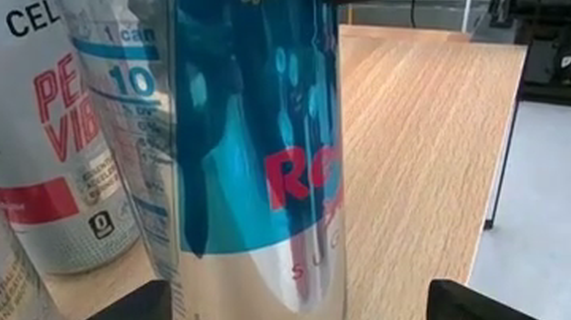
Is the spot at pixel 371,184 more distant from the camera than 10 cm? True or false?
True.
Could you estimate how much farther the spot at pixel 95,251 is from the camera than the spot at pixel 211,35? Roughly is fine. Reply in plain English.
Depth difference is 10 cm.
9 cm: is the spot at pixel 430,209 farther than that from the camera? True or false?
True.
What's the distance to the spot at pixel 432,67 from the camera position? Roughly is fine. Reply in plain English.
Around 32 cm.
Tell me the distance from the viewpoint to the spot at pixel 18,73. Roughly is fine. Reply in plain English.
I'd say 15 cm.
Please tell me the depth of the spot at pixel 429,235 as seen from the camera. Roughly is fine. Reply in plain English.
Close to 20 cm.
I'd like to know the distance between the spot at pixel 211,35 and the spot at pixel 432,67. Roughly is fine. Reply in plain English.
Somewhere around 25 cm.
